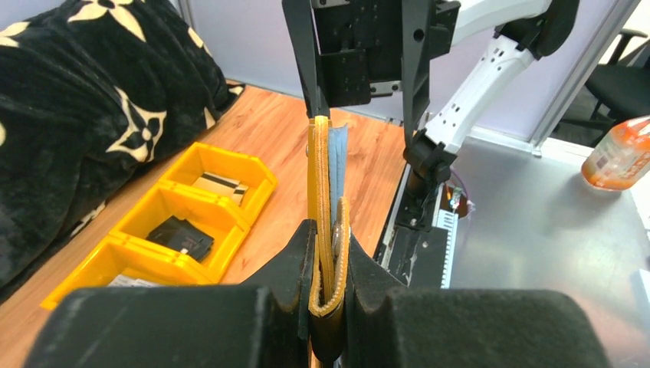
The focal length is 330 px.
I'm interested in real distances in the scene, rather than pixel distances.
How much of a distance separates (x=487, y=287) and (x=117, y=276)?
24.35 inches

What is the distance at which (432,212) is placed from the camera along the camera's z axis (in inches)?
26.58

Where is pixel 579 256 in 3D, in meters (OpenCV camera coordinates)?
(0.475, 0.132, 0.625)

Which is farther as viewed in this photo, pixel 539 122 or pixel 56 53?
pixel 539 122

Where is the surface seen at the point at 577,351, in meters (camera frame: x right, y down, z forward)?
(0.024, 0.016, 0.031)

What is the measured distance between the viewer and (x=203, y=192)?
0.573 metres

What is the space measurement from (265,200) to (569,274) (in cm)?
57.8

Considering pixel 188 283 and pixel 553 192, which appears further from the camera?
pixel 553 192

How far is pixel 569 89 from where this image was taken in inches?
28.90

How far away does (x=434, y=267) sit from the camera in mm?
588

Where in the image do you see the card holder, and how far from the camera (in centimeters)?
(325,184), 10.3 centimeters

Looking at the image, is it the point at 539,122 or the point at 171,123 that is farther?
the point at 539,122

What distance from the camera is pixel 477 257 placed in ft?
1.997

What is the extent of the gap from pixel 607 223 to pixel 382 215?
1.569 ft

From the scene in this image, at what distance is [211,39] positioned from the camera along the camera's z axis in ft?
3.271

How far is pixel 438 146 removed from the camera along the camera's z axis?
582 millimetres

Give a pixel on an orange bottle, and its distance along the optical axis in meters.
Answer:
[617,153], 0.687 meters

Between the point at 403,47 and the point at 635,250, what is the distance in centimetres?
71.5

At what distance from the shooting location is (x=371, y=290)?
76 mm
